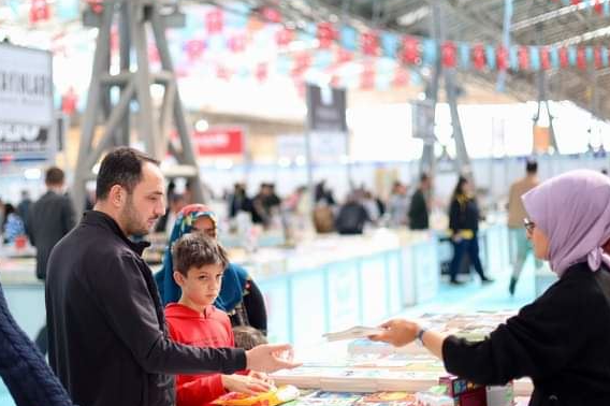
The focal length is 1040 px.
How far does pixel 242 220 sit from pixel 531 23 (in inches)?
141

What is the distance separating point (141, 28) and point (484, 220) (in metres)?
8.44

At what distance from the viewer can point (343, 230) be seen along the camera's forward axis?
15.6 m

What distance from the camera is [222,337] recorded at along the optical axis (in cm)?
353

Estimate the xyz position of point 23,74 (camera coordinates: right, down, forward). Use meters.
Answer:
(-2.02, -0.92, 7.37)

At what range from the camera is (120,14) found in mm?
9763

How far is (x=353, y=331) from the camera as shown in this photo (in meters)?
2.80

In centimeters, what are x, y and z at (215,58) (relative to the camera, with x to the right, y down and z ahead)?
(-266, -429, 3078)

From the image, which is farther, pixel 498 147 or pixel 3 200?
pixel 3 200

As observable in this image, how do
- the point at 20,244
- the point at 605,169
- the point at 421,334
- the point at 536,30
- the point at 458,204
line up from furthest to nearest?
the point at 458,204 → the point at 20,244 → the point at 536,30 → the point at 605,169 → the point at 421,334

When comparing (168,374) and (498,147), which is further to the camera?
(498,147)

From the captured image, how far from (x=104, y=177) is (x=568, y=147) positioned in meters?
4.32

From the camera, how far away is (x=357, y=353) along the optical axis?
3.78 metres

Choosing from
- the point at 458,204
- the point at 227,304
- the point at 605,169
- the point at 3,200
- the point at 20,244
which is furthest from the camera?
the point at 3,200

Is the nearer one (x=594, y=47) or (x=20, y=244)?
(x=594, y=47)

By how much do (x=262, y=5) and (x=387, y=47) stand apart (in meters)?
2.24

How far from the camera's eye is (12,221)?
1198 cm

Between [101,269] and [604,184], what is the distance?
1.33 m

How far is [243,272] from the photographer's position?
445cm

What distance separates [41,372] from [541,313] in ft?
3.75

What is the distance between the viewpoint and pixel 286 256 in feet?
30.0

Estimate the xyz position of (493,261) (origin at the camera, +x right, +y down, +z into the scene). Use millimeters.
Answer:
(2872, 892, 15935)

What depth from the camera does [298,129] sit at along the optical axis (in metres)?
45.9
